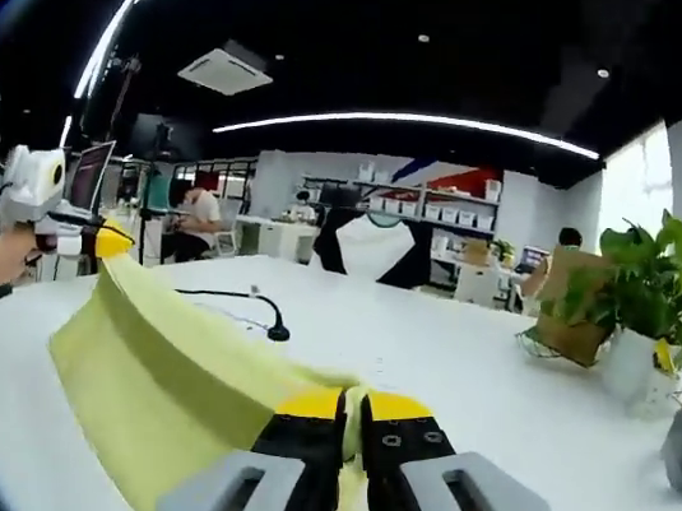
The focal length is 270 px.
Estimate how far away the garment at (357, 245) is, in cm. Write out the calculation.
Real size ~ 45.9 cm
Endpoints: (317, 238), (430, 258)
Size in pixels = sqrt((430 - 317)**2 + (258 - 238)**2) = 115 px
Distance from the camera = focal length * real size / size in pixels = 270 * 45.9 / 115 = 107.8 cm
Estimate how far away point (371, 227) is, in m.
1.077
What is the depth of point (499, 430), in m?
0.239
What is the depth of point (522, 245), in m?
4.144
